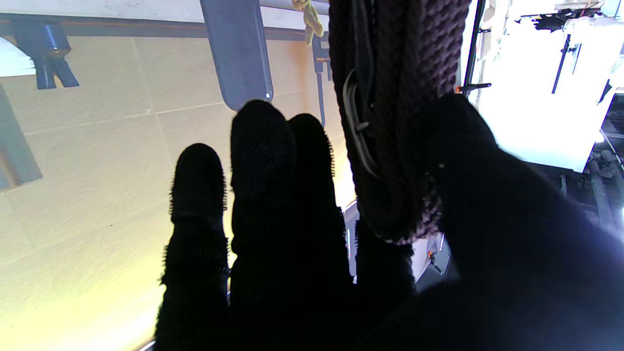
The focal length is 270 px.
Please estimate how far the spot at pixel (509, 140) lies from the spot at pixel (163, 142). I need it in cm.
445.5 cm
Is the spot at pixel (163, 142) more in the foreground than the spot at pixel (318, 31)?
yep
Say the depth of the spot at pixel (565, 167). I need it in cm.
359.6 cm
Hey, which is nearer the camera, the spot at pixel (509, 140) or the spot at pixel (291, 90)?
the spot at pixel (291, 90)
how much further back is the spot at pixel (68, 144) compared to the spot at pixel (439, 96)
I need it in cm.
15.6 cm
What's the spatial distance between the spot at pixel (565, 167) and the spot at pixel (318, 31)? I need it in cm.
467.1 cm
